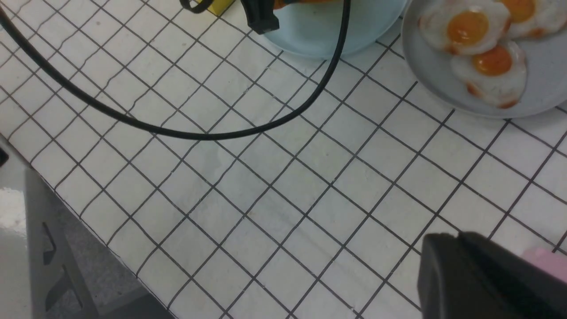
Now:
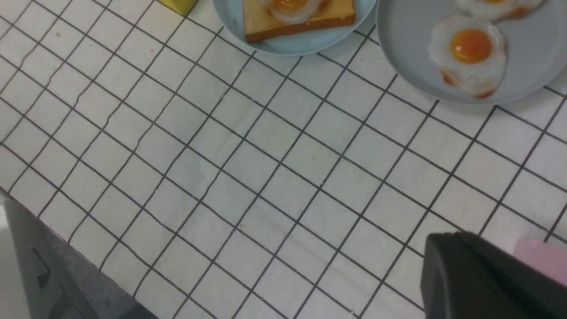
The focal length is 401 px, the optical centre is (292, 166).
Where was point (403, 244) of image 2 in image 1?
[409, 246]
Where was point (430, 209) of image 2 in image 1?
[438, 214]
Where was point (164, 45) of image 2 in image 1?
[195, 40]
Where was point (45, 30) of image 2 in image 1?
[87, 18]
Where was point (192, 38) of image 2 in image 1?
[222, 36]
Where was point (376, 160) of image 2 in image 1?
[388, 163]
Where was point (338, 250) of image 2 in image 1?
[344, 246]
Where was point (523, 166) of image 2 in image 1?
[533, 181]
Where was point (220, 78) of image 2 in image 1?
[245, 74]
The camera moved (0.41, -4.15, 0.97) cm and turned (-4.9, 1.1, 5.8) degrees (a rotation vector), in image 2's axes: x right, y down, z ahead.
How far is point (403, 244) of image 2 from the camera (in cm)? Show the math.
Same point in image 1: (409, 246)
Lens distortion: small
Corrected for the turn = (409, 246) rotated by (4.9, -1.1, -5.8) degrees = (405, 199)
Parallax in y = 199 - 244 = -45 px
Pixels from centre = 199 - 166 = 33 px
Depth = (focal length * move down - pixels from centre * move ahead) / parallax = (401 * (-4.15) - 33 * 0.97) / (-45) = (-1664.15 - 32.01) / (-45) = -1696.16 / (-45) = 37.7 cm
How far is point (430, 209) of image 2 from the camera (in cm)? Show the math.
Same point in image 1: (438, 214)
Lens distortion: small
Corrected for the turn = (438, 214) rotated by (4.9, -1.1, -5.8) degrees = (431, 165)
Parallax in y = 165 - 209 = -44 px
Pixels from centre = 165 - 166 = -1 px
Depth = (focal length * move down - pixels from centre * move ahead) / parallax = (401 * (-4.15) - (-1) * 0.97) / (-44) = (-1664.15 - (-0.97)) / (-44) = -1663.18 / (-44) = 37.8 cm
